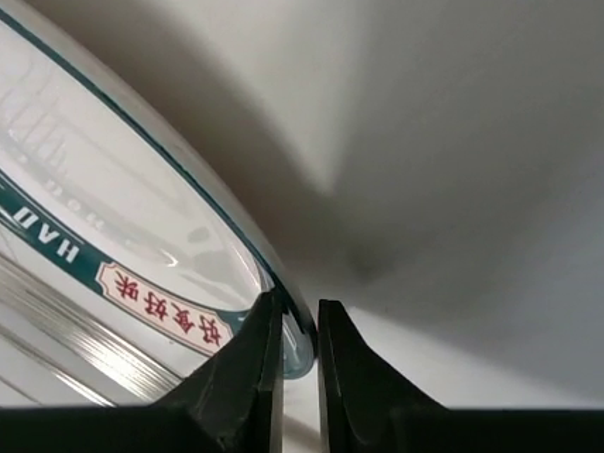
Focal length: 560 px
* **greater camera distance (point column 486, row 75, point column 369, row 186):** Point column 369, row 186
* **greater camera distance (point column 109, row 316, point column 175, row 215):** Point column 109, row 316
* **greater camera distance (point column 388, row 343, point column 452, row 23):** Point column 388, row 343
